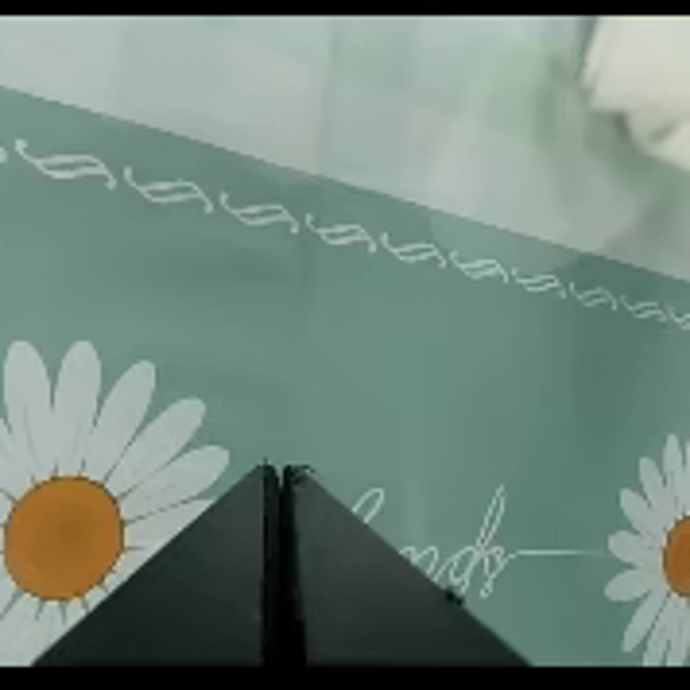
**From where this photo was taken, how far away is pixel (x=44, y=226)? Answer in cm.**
27.6

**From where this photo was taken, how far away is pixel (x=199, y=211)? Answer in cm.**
30.7

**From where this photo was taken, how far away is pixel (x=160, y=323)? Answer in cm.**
29.8

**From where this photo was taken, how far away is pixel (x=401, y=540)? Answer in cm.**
35.7

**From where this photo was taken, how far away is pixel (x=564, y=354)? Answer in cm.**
41.3

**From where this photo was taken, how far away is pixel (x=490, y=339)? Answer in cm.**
38.7

